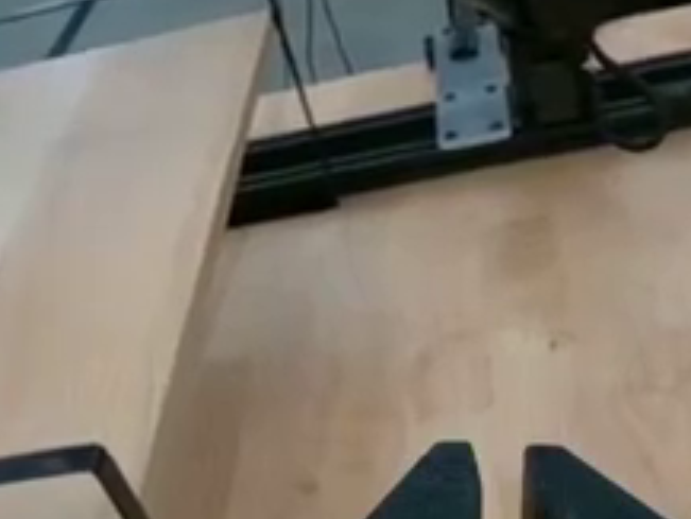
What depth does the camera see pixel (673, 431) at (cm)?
Estimated at 48.3 centimetres.
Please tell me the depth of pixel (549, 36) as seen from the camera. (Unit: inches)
Close to 26.1 inches.
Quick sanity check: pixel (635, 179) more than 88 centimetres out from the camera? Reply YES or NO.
NO
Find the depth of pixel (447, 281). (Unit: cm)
Close to 62.4 centimetres.
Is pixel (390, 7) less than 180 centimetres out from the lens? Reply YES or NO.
NO
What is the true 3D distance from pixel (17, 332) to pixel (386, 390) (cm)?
Around 21.0 centimetres, point to point.
